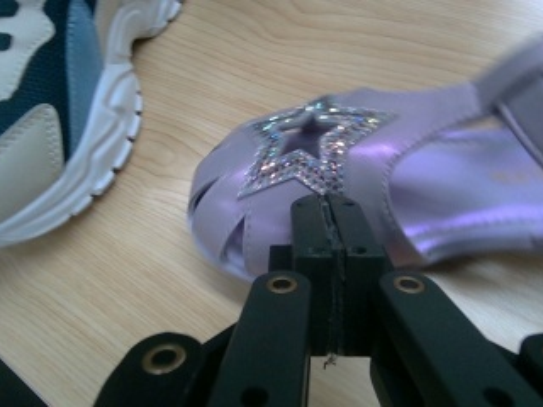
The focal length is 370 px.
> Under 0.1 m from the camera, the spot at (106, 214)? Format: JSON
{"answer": false}
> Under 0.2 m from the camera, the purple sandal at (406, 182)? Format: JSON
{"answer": true}
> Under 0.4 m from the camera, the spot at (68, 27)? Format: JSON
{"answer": true}
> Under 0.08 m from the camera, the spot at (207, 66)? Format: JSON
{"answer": false}
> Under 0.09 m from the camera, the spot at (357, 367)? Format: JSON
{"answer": false}
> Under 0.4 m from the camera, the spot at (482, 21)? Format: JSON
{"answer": true}
